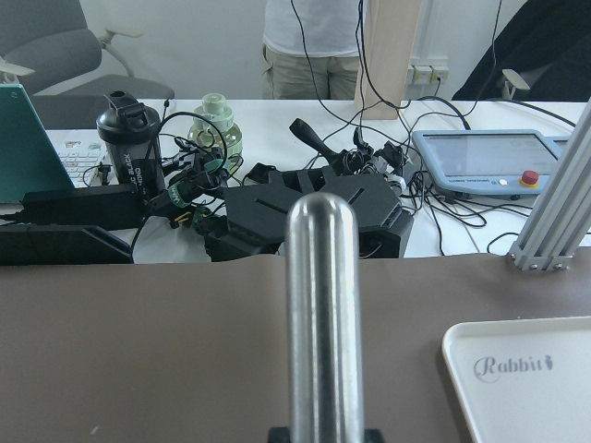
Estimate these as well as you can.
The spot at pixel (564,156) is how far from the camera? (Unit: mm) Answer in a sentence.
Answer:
The camera sees the spot at pixel (564,156) at a depth of 455 mm.
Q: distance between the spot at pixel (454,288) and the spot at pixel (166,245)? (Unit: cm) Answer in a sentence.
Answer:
The spot at pixel (454,288) and the spot at pixel (166,245) sit about 44.2 cm from each other.
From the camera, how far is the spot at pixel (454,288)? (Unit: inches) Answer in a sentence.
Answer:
The camera is separated from the spot at pixel (454,288) by 20.2 in.
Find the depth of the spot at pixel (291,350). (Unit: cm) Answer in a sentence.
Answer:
The spot at pixel (291,350) has a depth from the camera of 10.2 cm.
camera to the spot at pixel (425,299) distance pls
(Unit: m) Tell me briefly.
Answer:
The depth of the spot at pixel (425,299) is 0.498 m.
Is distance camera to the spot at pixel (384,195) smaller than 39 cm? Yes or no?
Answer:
No
